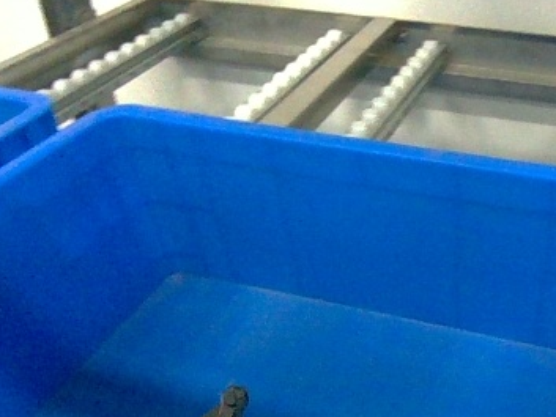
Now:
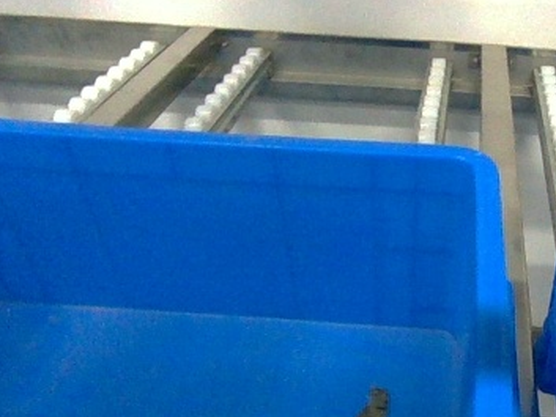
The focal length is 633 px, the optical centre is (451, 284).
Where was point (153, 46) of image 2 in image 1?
[339, 35]
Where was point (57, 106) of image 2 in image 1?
[251, 87]
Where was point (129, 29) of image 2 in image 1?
[319, 17]
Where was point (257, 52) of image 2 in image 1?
[433, 45]
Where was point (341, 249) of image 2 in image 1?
[509, 268]
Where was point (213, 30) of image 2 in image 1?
[394, 22]
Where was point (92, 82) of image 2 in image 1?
[282, 68]
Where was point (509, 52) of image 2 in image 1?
out of view
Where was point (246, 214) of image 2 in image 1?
[423, 225]
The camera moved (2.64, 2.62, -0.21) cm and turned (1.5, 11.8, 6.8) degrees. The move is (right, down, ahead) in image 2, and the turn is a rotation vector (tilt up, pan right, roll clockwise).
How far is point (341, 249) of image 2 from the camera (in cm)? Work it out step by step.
Match in image 1: (509, 268)
Lens distortion: small
Without the rotation = (509, 268) rotated by (-1.5, -11.8, -6.8) degrees = (377, 286)
Parallax in y = 286 - 249 = 37 px
Pixels from centre = 286 - 284 = 2 px
Depth = (focal length * move down - pixels from centre * move ahead) / parallax = (633 * 2.62 - 2 * (-0.21)) / 37 = (1658.46 - (-0.42)) / 37 = 1658.88 / 37 = 44.8 cm
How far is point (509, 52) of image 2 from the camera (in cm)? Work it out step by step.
Match in image 1: out of view, so can't triangulate
Estimated depth ~ 97.4 cm
